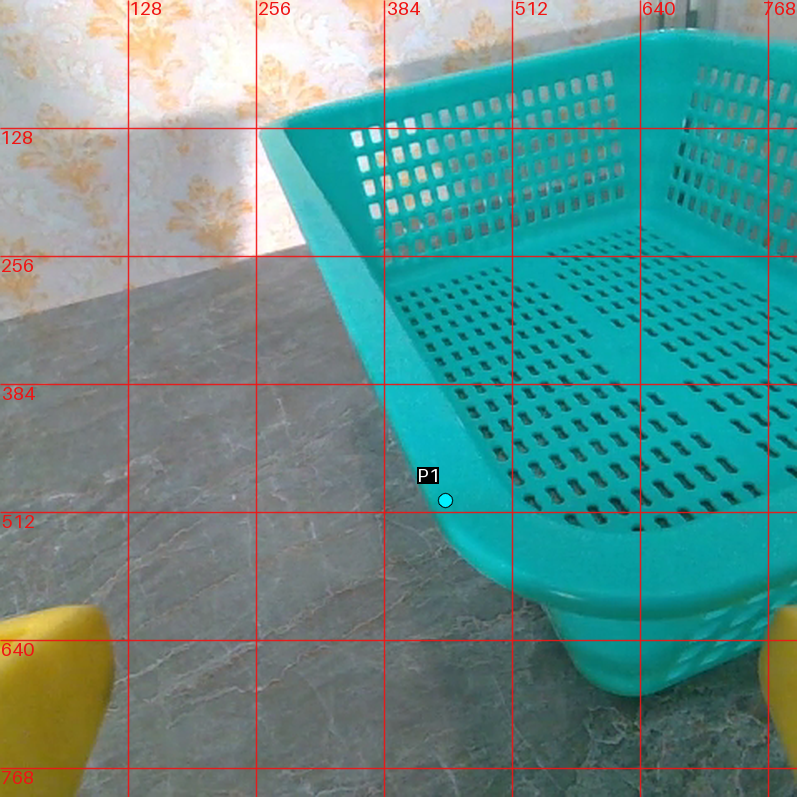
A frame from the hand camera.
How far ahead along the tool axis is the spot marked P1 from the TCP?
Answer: ~1 inch
